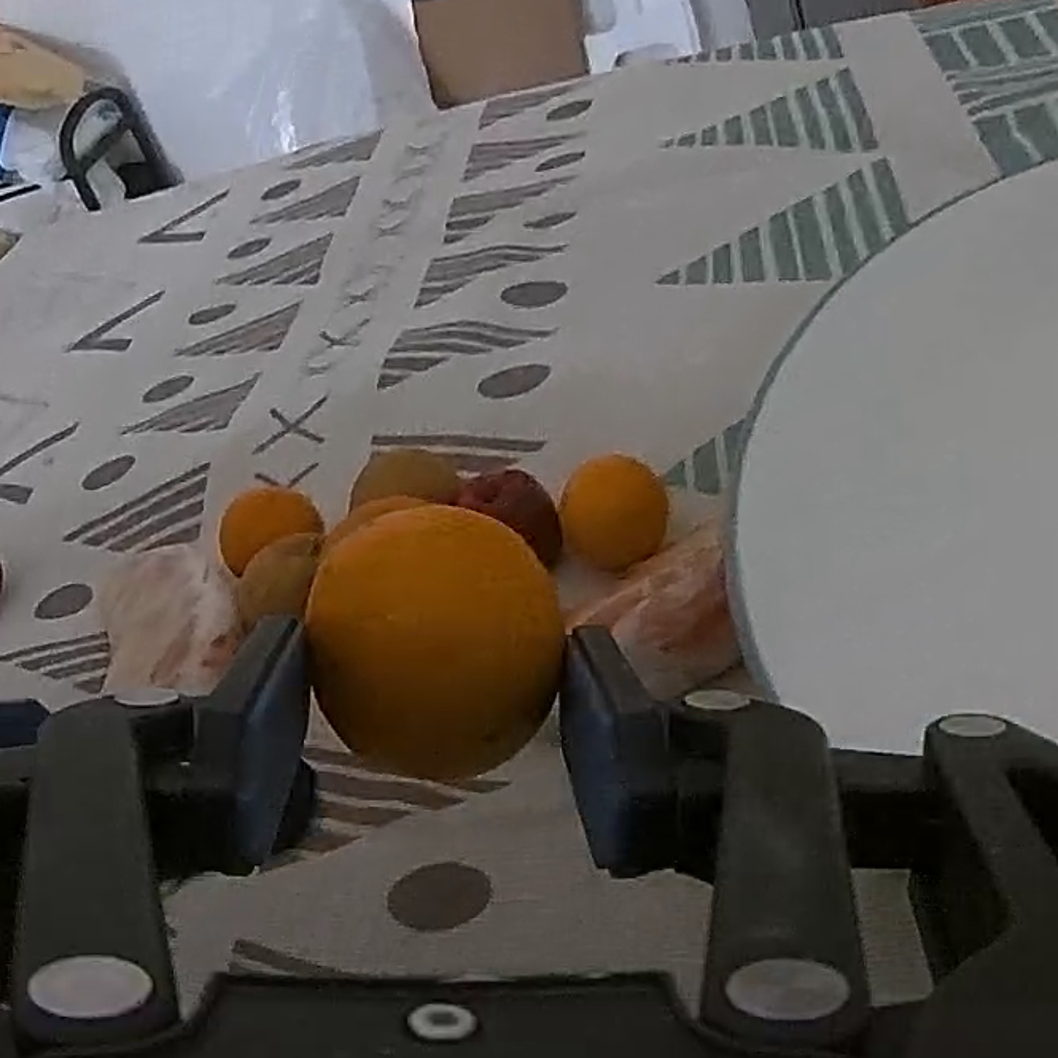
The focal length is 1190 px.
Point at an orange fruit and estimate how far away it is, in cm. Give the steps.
Position in the image: (438, 635)
Opposite edges: (434, 505), (434, 780)
Apparent size = 780 - 505 = 275 px
True size ≈ 3.1 cm
Distance = focal length * true size / apparent size = 1190 * 3.1 / 275 = 13.4 cm
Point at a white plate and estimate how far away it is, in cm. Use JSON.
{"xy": [1022, 455], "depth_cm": 20.9}
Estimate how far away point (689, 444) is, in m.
0.26
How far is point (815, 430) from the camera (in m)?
0.21
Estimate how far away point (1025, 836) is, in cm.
6.9
